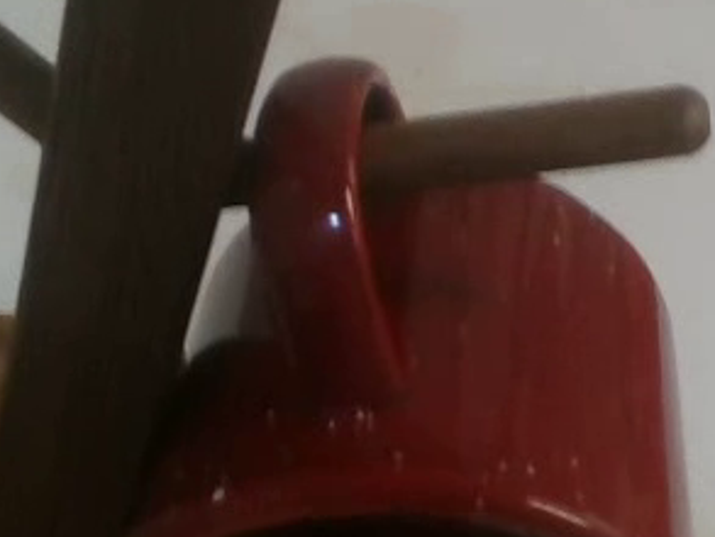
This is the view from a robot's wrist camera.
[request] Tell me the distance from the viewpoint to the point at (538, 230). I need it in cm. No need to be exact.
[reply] 24 centimetres.
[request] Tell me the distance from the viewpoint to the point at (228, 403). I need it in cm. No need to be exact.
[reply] 21 centimetres.
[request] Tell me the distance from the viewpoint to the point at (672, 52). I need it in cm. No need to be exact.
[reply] 53 centimetres.
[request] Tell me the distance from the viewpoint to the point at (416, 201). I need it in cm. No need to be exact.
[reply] 24 centimetres.
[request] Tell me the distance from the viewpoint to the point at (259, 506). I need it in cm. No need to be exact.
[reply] 19 centimetres.
